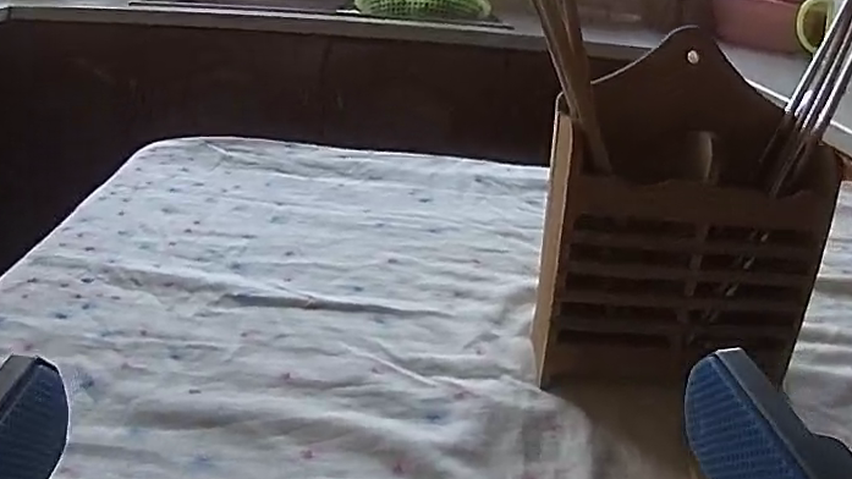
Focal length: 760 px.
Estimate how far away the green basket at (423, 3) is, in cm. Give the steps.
Real span ≈ 28.6 cm
Edge pixels: (355, 0), (487, 0)
Apparent span = 487 - 355 = 132 px
Depth = focal length * real span / apparent span = 760 * 28.6 / 132 = 164.7 cm
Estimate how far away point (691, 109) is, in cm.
38.9
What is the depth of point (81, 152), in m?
1.538
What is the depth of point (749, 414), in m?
0.087
